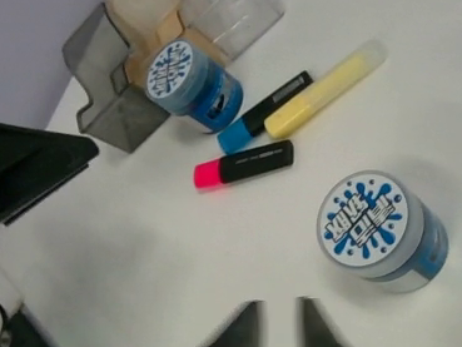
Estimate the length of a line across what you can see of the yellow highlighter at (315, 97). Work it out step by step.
Real size ≈ 11.8 cm
Edge pixels: (269, 133), (383, 46)
Size in pixels = √((383 - 269)² + (133 - 46)²) = 143 px
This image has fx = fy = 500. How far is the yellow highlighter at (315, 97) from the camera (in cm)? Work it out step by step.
Depth = focal length × real size / size in pixels = 500 × 11.8 / 143 = 41.3 cm
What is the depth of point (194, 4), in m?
0.516
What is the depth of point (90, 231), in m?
0.571
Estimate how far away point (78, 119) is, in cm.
52.1
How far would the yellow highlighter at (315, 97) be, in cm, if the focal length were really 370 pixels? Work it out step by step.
Depth = focal length × real size / size in pixels = 370 × 11.8 / 143 = 30.5 cm
